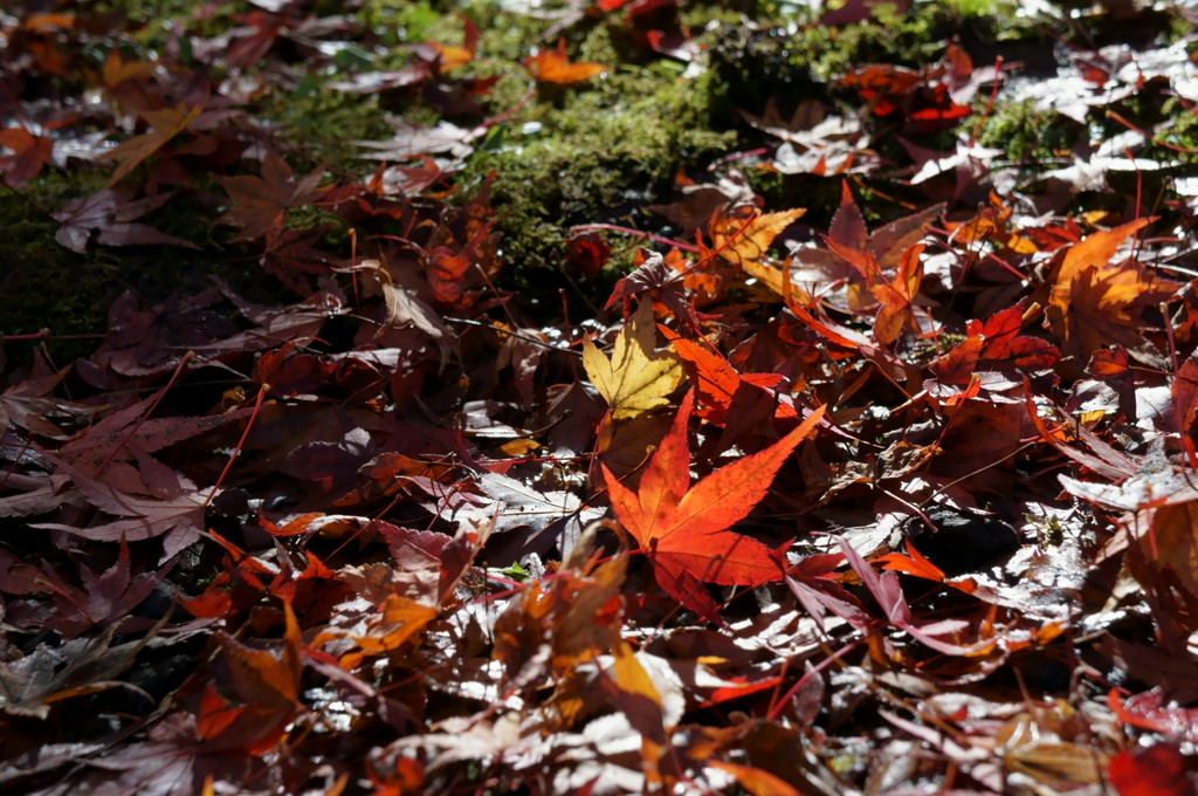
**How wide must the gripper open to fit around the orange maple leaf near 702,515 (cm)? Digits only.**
6.5

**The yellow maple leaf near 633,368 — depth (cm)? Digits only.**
36.4

